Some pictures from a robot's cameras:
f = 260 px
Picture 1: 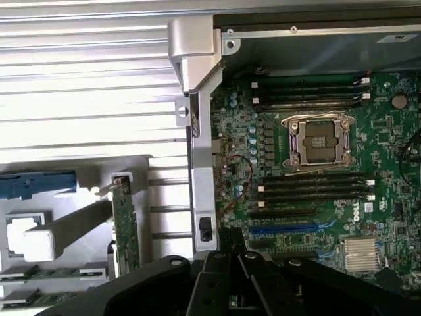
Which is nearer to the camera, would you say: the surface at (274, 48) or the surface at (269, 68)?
Pretty sure it's the surface at (274, 48).
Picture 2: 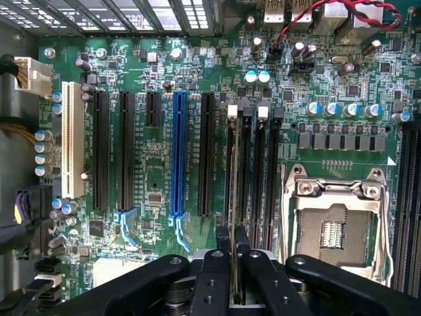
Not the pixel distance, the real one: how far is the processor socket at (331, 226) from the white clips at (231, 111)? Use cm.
Somewhere around 11.2 centimetres.
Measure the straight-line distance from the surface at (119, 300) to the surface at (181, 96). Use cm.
Around 14.1 centimetres, point to point.
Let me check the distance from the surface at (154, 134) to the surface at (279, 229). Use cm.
They're about 11.9 centimetres apart.
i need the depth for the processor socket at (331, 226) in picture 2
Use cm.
Looks like 19.0 centimetres.
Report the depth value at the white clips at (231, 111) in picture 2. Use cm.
Approximately 17.6 centimetres.
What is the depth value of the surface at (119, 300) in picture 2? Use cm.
Maybe 7.8 centimetres.
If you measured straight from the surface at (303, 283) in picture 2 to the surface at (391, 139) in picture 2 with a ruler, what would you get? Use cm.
Looks like 14.3 centimetres.
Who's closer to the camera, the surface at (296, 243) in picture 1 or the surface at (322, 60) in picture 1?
The surface at (322, 60) in picture 1 is the nearer one.
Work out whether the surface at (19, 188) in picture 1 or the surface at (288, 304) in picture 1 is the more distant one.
It's the surface at (19, 188) in picture 1.
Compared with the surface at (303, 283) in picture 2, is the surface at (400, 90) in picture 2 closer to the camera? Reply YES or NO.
NO.
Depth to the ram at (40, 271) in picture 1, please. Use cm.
Around 36.7 centimetres.
